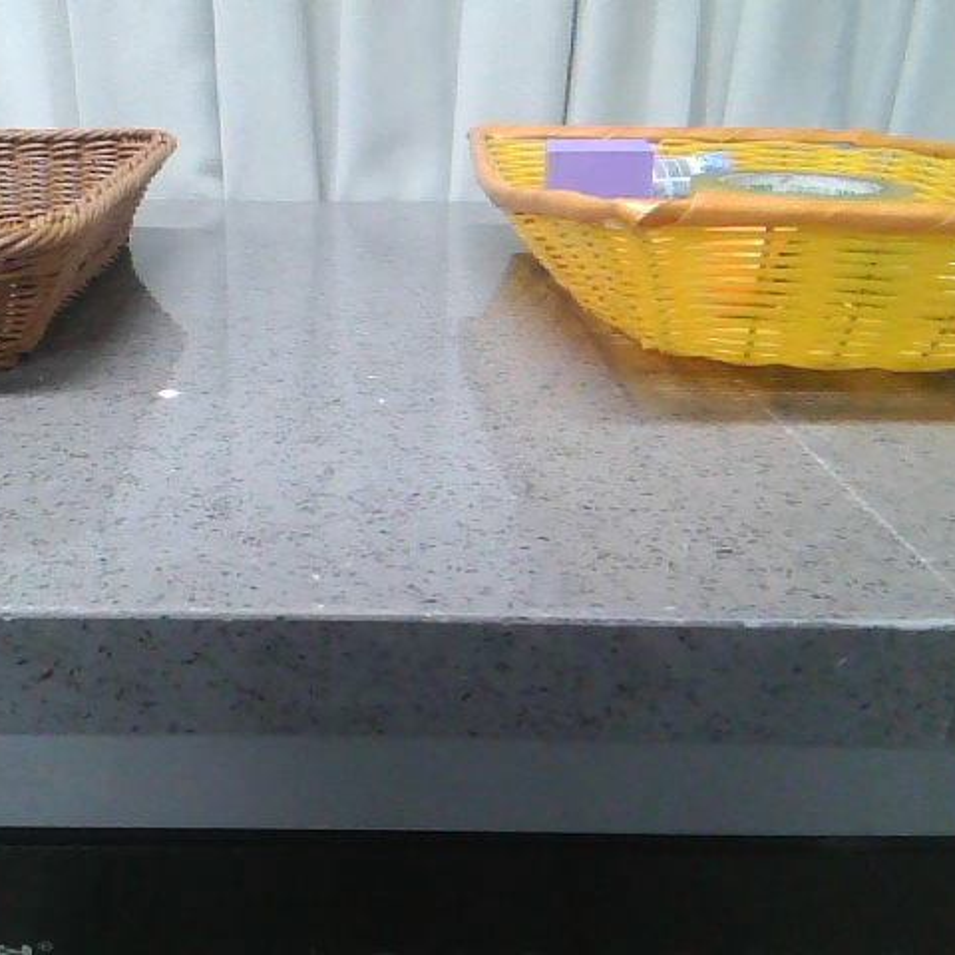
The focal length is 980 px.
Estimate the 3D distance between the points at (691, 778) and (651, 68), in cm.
69.0
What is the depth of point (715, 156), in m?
0.69
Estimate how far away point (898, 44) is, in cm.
80.1
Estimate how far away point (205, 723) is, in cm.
26.3
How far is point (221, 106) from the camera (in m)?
0.81
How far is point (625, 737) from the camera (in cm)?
26.2
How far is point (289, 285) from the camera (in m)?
0.86
